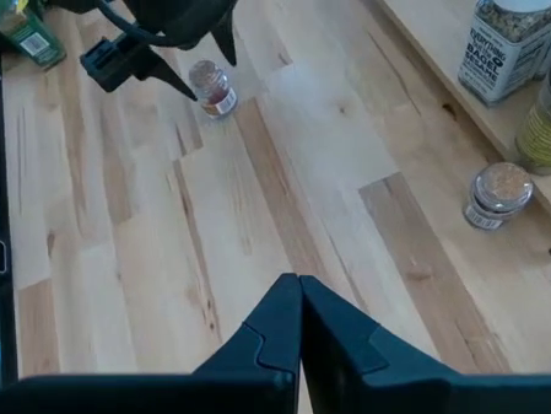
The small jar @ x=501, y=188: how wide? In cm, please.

My estimate is 4.0 centimeters.

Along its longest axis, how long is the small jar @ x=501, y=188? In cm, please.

My estimate is 5.8 centimeters.

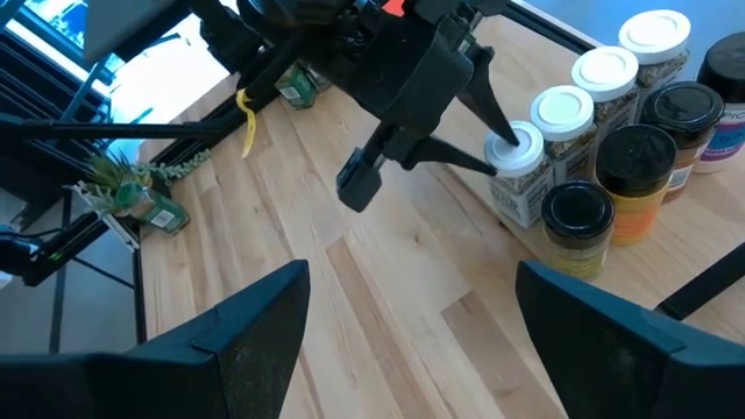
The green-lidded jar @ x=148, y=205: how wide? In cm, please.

My estimate is 4.9 centimeters.

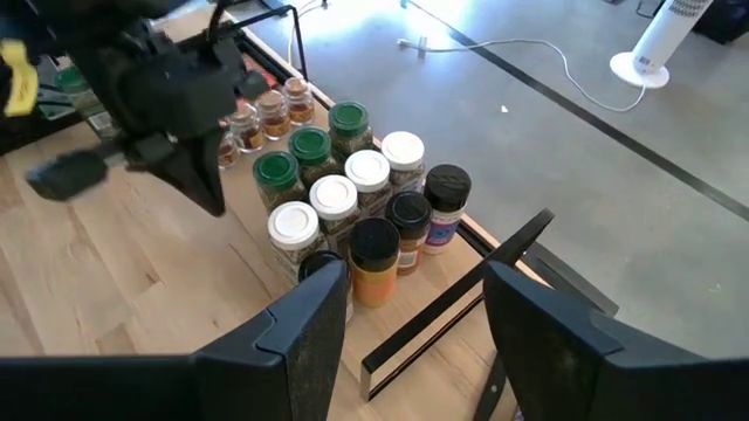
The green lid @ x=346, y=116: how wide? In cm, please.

My estimate is 4.2 centimeters.

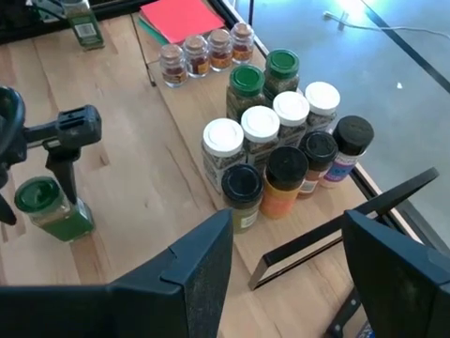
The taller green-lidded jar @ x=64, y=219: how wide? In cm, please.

My estimate is 4.6 centimeters.

